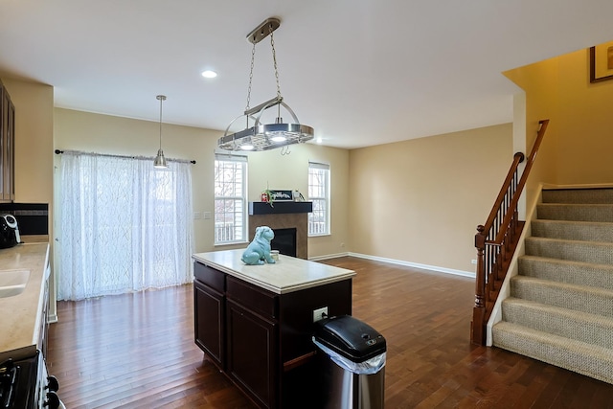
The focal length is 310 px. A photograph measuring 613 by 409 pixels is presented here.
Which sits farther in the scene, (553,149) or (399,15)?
(553,149)

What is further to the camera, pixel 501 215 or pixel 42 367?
pixel 501 215

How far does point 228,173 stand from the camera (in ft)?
19.1

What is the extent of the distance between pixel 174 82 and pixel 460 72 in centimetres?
299

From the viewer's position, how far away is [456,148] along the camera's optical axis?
5.82 m

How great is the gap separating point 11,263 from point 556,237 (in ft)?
17.2

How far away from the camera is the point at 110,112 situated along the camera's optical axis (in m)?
4.47

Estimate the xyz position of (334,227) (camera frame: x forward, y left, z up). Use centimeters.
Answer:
(757, -69, -56)

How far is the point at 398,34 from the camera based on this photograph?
238 centimetres

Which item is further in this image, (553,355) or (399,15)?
(553,355)

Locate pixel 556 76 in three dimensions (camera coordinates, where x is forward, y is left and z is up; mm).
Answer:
(4574, -3708, 1900)

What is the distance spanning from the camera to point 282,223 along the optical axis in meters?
6.37

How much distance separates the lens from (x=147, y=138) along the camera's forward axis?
16.0 ft

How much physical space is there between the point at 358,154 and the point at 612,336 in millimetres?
5737

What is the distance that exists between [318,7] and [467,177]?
4.71 m

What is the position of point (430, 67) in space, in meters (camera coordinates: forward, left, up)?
(2.99, -1.20, 1.33)

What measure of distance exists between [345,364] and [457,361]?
1542mm

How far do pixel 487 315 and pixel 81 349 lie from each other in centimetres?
393

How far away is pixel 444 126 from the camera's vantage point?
545cm

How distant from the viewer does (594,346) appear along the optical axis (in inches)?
102

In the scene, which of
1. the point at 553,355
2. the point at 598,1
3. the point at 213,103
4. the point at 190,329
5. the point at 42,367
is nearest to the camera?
the point at 42,367

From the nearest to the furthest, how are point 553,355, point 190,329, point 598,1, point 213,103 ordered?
point 598,1 < point 553,355 < point 190,329 < point 213,103

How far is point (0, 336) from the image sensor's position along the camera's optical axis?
1.07 meters
